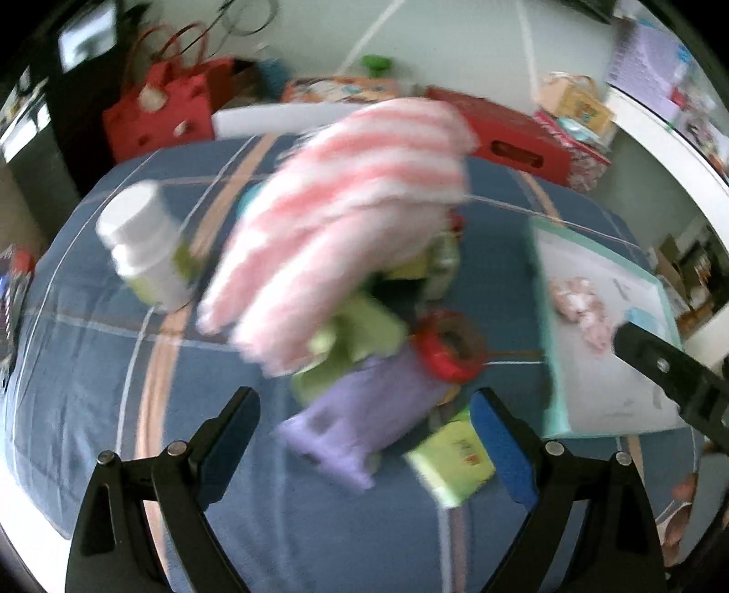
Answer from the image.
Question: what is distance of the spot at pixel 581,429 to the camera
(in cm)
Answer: Approximately 17.5cm.

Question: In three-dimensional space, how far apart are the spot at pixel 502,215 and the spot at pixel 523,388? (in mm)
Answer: Roughly 220mm in a straight line.

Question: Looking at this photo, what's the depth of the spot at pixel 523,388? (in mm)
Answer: Estimated at 193mm.

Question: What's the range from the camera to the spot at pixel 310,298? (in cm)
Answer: 9.3cm or so.

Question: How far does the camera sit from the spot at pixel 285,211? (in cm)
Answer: Approximately 9.4cm.

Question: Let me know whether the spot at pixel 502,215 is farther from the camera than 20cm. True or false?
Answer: true

